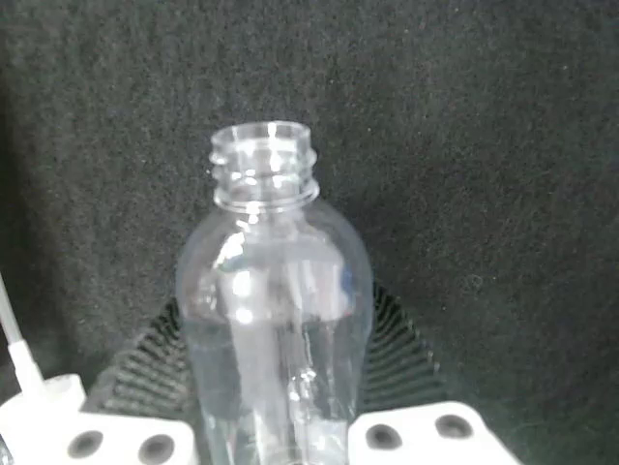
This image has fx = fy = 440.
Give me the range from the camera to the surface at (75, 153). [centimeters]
Around 12.9cm.

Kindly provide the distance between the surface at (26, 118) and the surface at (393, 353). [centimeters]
Around 12.0cm.

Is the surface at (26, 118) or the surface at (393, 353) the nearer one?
The surface at (393, 353).

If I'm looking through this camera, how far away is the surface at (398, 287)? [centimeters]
Around 13.7cm.

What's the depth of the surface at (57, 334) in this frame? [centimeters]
Around 13.7cm.

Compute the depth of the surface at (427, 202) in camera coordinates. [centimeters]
Around 13.3cm.

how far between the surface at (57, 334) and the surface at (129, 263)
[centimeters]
Around 3.3cm.

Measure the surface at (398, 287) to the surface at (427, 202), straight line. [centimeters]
Around 2.8cm.

